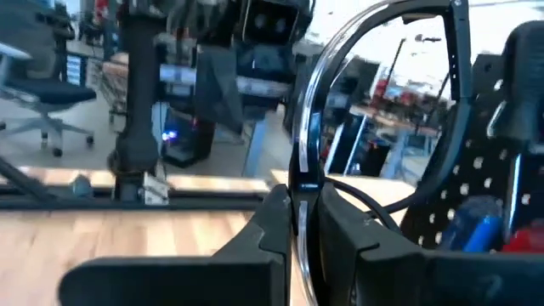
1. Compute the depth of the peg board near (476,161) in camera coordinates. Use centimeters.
Approximately 23.2 cm.
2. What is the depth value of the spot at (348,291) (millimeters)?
About 67 mm from the camera.
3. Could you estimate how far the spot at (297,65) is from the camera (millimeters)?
The depth is 249 mm.
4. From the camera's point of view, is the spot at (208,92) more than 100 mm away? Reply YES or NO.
YES
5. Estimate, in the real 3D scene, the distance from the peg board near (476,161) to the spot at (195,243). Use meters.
That's roughly 0.494 m.
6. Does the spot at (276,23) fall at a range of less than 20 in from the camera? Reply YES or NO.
YES
